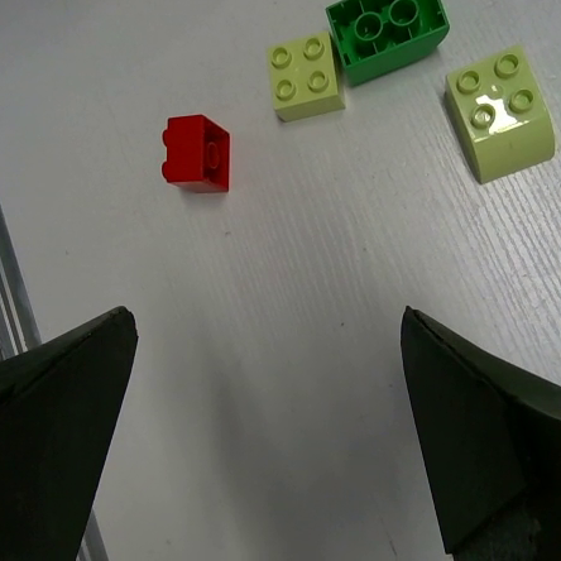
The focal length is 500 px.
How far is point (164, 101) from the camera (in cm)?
27.4
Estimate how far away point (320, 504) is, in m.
0.24
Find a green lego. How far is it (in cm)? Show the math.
Position in the image: (387, 27)
Edge pixels: (338, 47), (440, 3)
Size in the image = √((440 - 338)² + (47 - 3)²) = 111 px
Physical size ≈ 4.8 cm
Distance from the camera = focal length × physical size / size in the image = 500 × 4.8 / 111 = 21.6 cm
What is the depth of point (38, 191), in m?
0.30
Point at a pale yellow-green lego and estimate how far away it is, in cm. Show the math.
Position in the image: (497, 109)
Edge pixels: (478, 63), (521, 168)
Size in the image = √((521 - 478)² + (168 - 63)²) = 113 px
Physical size ≈ 4.9 cm
Distance from the camera = focal length × physical size / size in the image = 500 × 4.9 / 113 = 21.7 cm
